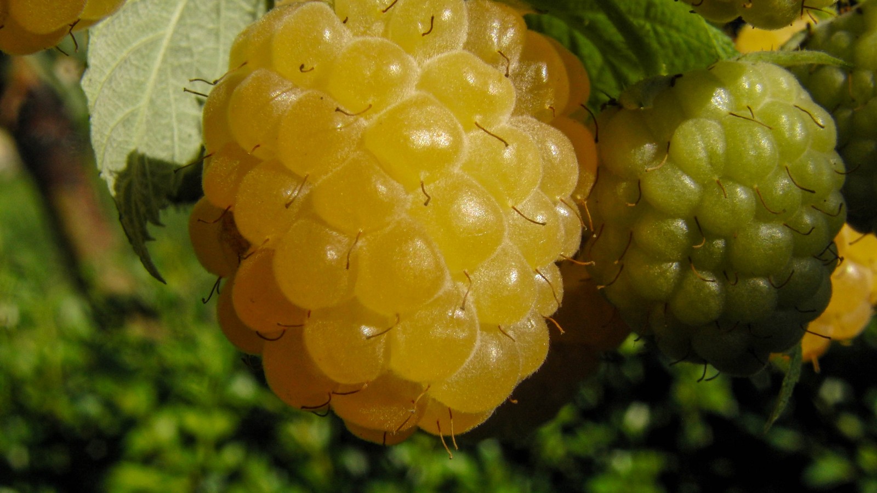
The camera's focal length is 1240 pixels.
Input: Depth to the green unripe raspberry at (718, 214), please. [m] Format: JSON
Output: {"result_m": 0.069}
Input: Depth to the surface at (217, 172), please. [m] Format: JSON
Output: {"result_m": 0.064}
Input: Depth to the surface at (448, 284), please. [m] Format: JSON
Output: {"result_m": 0.062}
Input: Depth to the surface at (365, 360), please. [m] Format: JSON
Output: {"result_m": 0.062}
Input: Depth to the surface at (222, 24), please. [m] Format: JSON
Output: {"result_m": 0.081}
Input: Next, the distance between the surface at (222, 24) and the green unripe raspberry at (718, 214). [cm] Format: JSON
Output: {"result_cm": 3.5}
